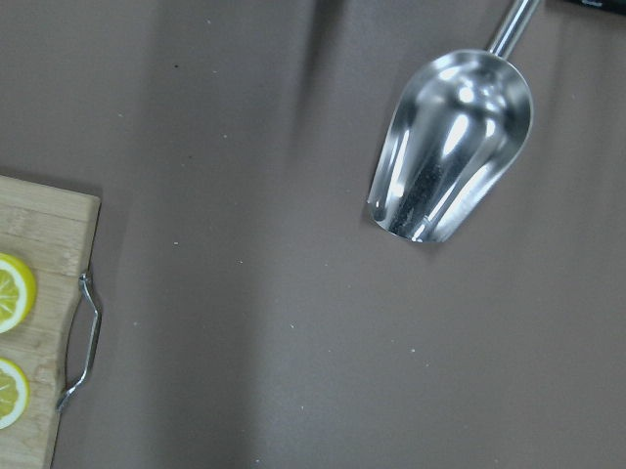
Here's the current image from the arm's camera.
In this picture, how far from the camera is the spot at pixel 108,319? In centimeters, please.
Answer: around 37.2 cm
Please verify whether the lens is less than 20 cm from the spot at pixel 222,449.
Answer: no
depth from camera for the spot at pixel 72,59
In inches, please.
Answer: around 14.2 in
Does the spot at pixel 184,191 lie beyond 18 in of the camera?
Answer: no
